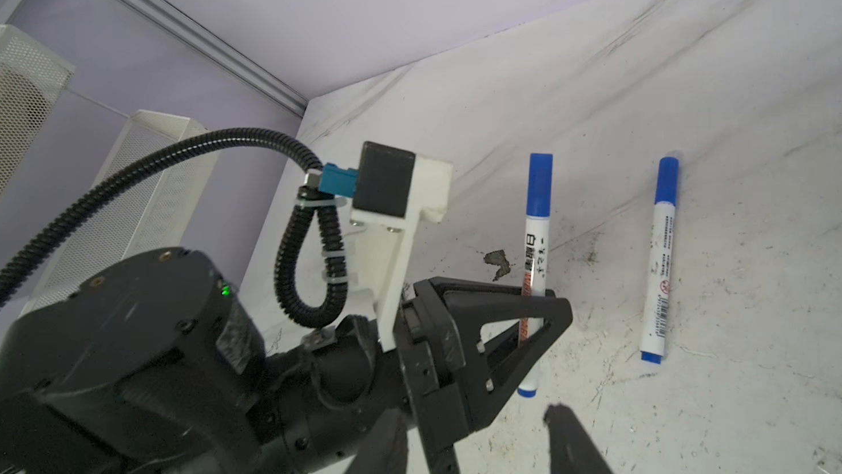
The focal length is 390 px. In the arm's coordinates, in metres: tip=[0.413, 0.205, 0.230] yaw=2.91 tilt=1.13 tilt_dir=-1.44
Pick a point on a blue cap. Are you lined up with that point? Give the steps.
Blue cap: pixel (541, 166)
Spot straight below the gripper: (668, 440)
Gap right in the image ≈ -0.006 m
Gap up in the image ≈ 0.122 m
Image right, in the arm's axes = (cos(yaw), sin(yaw)) = (cos(2.91), sin(2.91)) = (-0.973, 0.230)
Image up, in the arm's axes = (-sin(yaw), cos(yaw)) = (-0.230, -0.973)
Move = gap right * image right + gap up * image up = -0.006 * (-0.973, 0.230) + 0.122 * (-0.230, -0.973) = (-0.022, -0.120) m
New position = tip + move = (0.413, 0.205) + (-0.022, -0.120) = (0.391, 0.085) m
Distance to move = sqrt((-0.022)^2 + (-0.120)^2) = 0.122 m
Lined up (within 0.02 m)? 0.122 >= 0.02, so no
